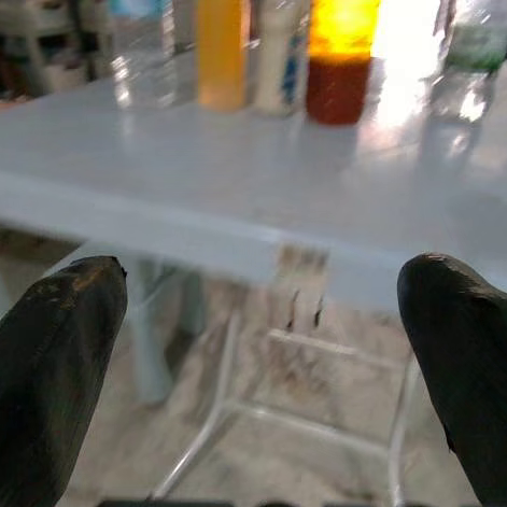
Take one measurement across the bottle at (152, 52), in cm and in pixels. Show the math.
Physical size ≈ 6.1 cm
Edge pixels: (115, 54), (174, 52)
Size in pixels = √((174 - 115)² + (54 - 52)²) = 59 px
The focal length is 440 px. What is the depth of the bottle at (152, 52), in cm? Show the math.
Depth = focal length × physical size / size in pixels = 440 × 6.1 / 59 = 45.5 cm
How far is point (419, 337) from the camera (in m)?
0.094
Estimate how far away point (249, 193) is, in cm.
30.6
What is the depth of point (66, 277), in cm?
7.9
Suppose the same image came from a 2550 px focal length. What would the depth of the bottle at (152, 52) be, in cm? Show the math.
Depth = focal length × physical size / size in pixels = 2550 × 6.1 / 59 = 263.6 cm
